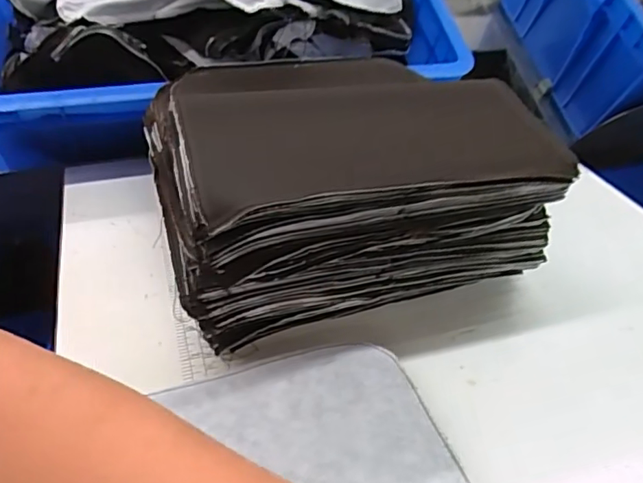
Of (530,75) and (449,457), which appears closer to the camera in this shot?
(449,457)

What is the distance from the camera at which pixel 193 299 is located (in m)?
0.324

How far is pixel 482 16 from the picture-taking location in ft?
3.303

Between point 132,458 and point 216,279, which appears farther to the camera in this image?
point 216,279

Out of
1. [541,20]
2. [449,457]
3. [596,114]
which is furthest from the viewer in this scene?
[541,20]

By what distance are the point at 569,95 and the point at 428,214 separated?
654 millimetres

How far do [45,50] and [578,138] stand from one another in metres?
0.734

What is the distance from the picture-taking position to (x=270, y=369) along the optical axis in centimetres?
35.1

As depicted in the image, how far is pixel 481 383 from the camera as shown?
361 mm

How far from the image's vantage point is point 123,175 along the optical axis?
55.1cm

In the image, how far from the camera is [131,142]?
0.554m

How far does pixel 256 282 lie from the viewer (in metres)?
0.327

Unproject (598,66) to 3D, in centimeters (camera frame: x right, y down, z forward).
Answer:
(40.8, -25.6, 80.6)

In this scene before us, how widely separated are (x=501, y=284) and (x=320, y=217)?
0.634 feet

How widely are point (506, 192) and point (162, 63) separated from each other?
15.45 inches

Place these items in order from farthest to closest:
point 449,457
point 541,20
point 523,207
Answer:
1. point 541,20
2. point 523,207
3. point 449,457

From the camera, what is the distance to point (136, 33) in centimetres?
56.5

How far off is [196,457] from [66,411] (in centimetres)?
5.7

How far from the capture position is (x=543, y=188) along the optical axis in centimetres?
36.1

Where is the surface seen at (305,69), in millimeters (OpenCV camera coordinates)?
(-16, -167, 532)

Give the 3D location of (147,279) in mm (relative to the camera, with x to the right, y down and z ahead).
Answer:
(-135, 30, 425)

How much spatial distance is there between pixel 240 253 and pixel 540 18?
32.68 inches

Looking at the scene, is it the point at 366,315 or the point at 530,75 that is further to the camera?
the point at 530,75
